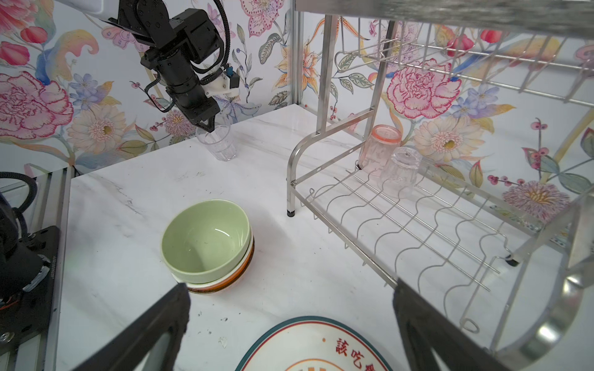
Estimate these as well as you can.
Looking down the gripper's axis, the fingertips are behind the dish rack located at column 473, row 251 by 20.6 centimeters.
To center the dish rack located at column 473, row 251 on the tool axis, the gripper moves 33.0 centimeters right and 19.0 centimeters down.
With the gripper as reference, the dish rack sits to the right.
